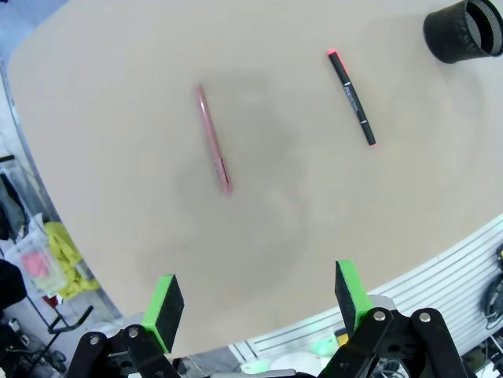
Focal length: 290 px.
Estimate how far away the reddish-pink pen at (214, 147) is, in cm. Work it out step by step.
True size ≈ 14.1 cm
Edges: (197, 86), (228, 193)
Size in pixels = sqrt((228 - 197)^2 + (193 - 86)^2) = 111 px
Depth = focal length * true size / size in pixels = 290 * 14.1 / 111 = 36.8 cm
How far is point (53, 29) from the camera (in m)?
0.296
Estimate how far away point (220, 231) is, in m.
0.382
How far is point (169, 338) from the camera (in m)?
0.122
